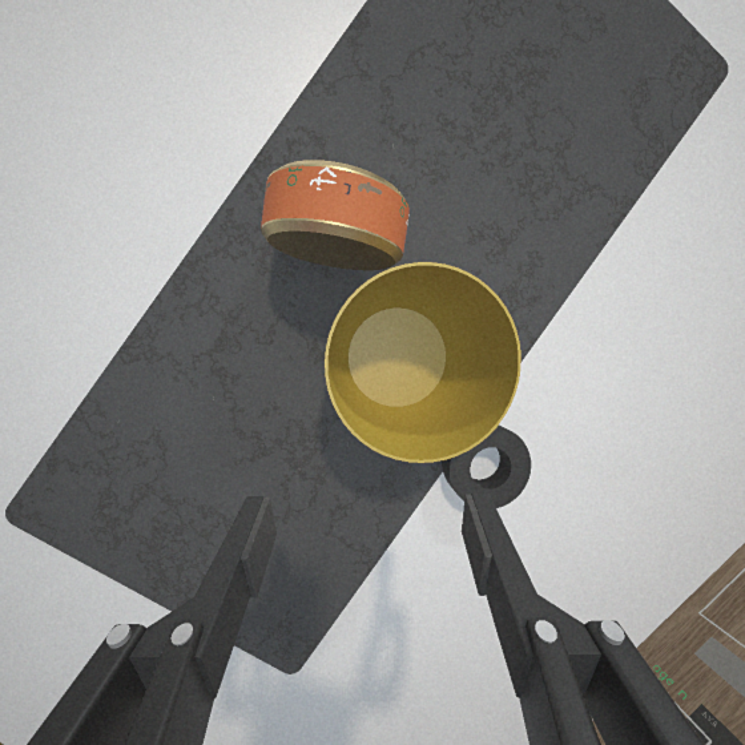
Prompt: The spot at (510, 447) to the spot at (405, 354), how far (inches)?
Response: Roughly 4 inches.

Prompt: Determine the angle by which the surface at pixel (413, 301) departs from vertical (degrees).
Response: Roughly 19°.

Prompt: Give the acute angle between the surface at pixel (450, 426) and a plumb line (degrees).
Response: Roughly 7°.

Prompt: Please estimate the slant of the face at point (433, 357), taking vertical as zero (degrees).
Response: Roughly 90°.

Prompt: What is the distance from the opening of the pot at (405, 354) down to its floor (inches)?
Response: Roughly 3 inches.

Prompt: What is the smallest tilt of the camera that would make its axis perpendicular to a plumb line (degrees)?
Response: Roughly 82°.

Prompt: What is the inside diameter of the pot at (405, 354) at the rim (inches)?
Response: Roughly 4 inches.

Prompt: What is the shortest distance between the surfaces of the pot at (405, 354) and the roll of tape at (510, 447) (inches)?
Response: Roughly 1 inch.

